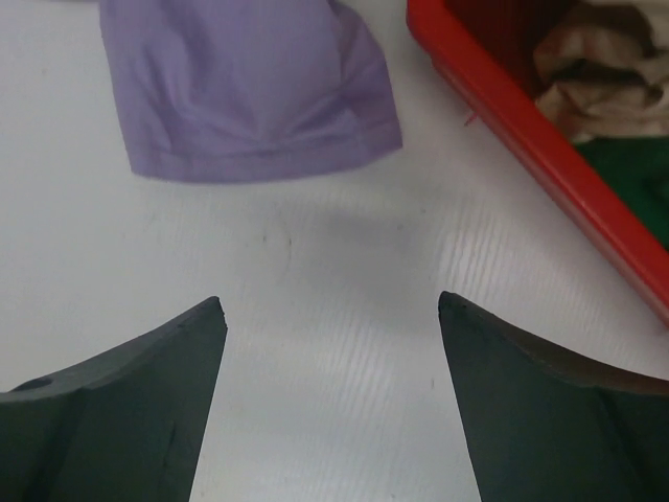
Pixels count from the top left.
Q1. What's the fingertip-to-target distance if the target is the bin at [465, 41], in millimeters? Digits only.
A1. 118

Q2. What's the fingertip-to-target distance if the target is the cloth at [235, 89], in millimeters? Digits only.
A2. 162

